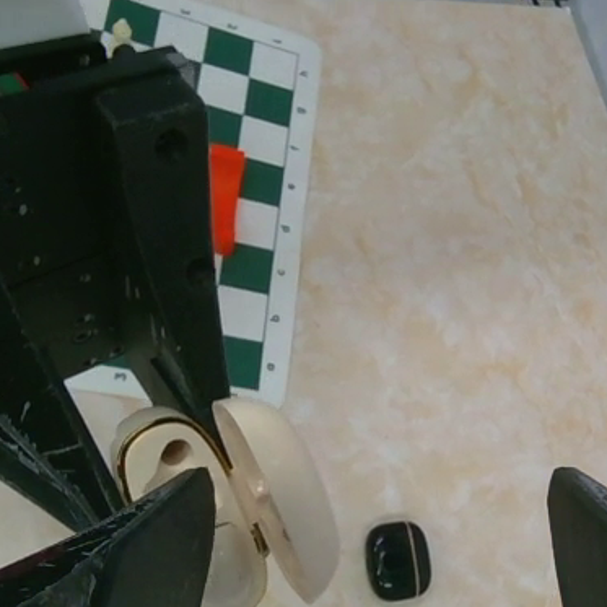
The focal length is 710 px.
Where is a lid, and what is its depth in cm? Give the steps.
Position in the image: (277, 485)
Opposite edges: (236, 398), (324, 588)
Apparent size = √((324 − 236)² + (588 − 398)²) = 209 px
Real size ≈ 4.9 cm
Depth = focal length × real size / apparent size = 710 × 4.9 / 209 = 16.6 cm
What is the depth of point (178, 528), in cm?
12.0
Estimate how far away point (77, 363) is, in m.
0.208
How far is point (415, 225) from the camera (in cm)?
58.9
